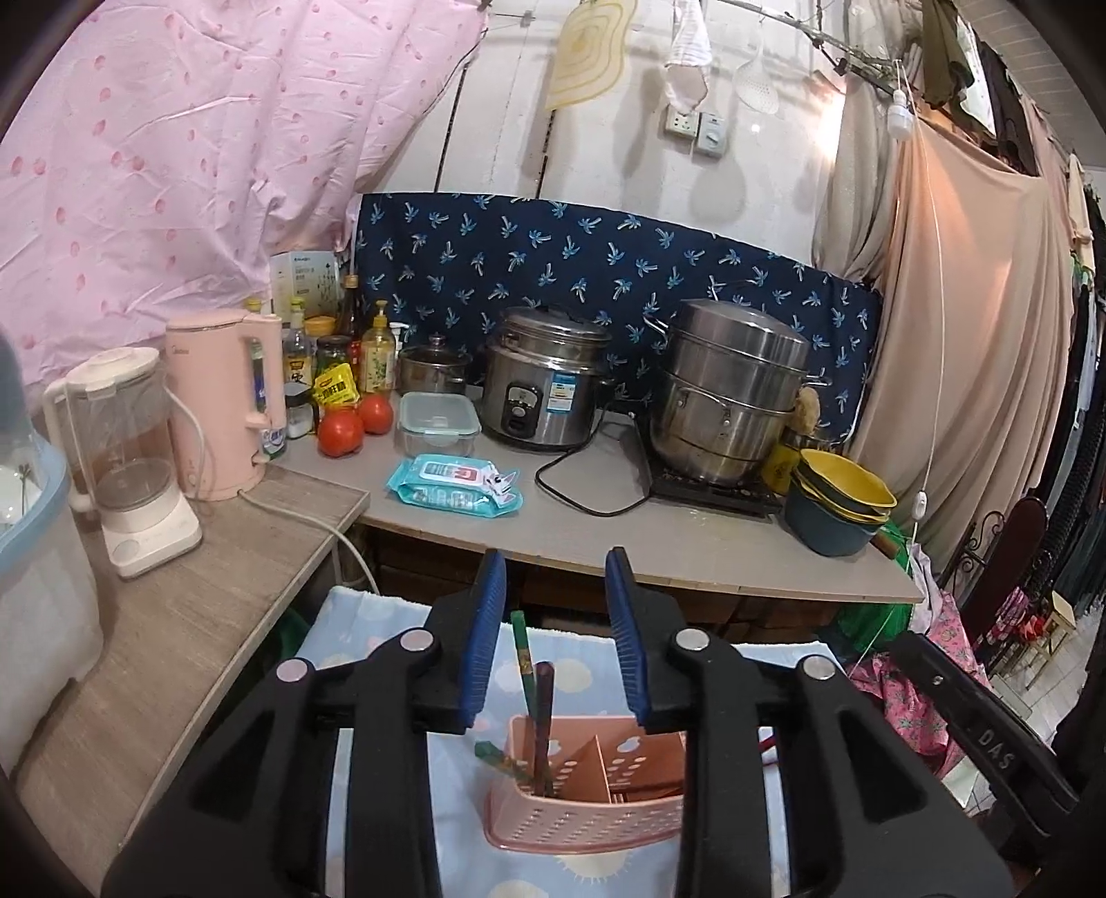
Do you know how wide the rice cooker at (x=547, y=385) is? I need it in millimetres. 224 millimetres
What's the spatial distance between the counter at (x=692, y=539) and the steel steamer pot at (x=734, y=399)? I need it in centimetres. 25.3 centimetres
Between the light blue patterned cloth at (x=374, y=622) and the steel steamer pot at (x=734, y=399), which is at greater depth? the steel steamer pot
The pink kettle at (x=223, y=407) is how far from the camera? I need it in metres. 0.419 metres
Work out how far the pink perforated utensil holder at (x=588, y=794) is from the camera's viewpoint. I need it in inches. 8.5 inches
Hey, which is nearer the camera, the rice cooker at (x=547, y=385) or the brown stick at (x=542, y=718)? the brown stick
